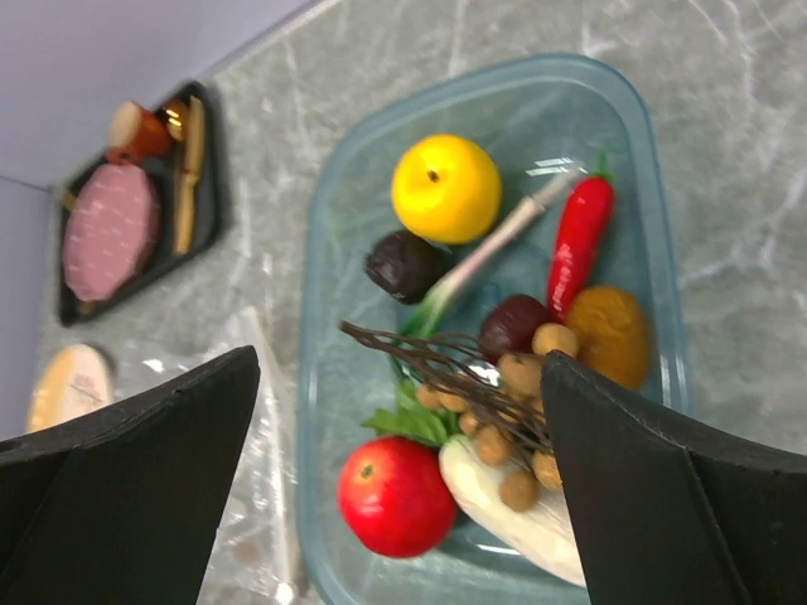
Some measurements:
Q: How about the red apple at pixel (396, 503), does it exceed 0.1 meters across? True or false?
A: false
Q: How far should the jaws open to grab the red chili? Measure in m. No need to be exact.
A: 0.03 meters
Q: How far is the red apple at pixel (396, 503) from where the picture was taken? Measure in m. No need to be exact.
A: 0.31 meters
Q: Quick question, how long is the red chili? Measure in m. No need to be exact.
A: 0.11 meters
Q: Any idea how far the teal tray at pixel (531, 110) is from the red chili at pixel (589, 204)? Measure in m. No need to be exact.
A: 0.12 meters
